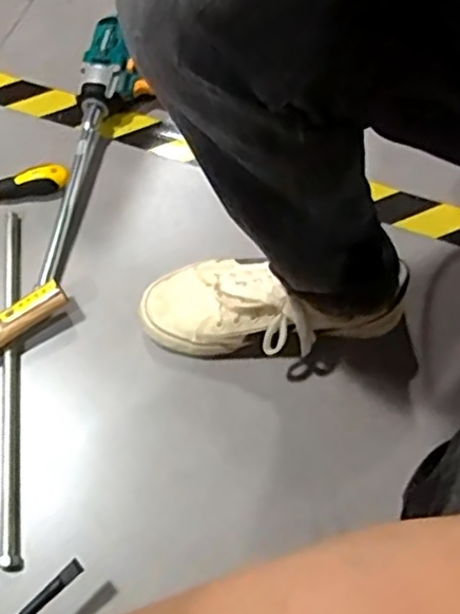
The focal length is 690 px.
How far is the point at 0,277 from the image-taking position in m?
0.756

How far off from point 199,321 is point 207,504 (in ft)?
0.572

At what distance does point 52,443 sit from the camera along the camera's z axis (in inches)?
26.89

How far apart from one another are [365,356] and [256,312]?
0.433 feet

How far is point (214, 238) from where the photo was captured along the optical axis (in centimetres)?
77.1

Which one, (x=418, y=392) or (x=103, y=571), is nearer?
(x=103, y=571)

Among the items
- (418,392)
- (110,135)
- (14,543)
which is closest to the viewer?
(14,543)

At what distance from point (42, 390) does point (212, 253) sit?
23.4 centimetres

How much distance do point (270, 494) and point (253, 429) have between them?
0.063m

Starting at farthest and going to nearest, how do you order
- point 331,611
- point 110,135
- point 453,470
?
point 110,135
point 453,470
point 331,611

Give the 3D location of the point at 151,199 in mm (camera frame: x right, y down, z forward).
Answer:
(-93, -128, 804)

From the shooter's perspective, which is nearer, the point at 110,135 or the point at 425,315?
the point at 425,315

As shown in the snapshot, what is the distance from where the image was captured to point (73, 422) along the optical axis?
0.695 metres

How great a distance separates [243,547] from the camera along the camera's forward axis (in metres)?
0.656

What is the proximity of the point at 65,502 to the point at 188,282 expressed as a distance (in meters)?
0.244

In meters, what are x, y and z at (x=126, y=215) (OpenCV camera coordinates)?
(-0.122, -0.108, 0.794)

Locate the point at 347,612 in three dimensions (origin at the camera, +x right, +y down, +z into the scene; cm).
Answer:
(3.7, 9.6, 22.9)

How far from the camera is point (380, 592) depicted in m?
0.234

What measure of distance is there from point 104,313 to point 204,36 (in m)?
0.440

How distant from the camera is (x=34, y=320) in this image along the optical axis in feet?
2.298

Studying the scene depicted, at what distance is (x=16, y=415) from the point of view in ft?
2.258

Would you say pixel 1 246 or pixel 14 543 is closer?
pixel 14 543

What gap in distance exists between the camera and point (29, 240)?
0.766 m
